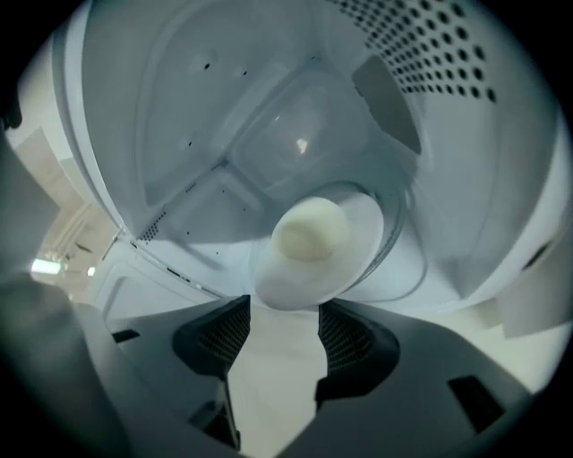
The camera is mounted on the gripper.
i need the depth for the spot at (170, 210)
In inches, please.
7.1
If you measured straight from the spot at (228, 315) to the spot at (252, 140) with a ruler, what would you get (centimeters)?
29.9
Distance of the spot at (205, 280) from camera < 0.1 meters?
No.
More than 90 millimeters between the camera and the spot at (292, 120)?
Yes.
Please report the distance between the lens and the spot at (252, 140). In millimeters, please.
249
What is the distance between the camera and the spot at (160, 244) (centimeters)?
15.6
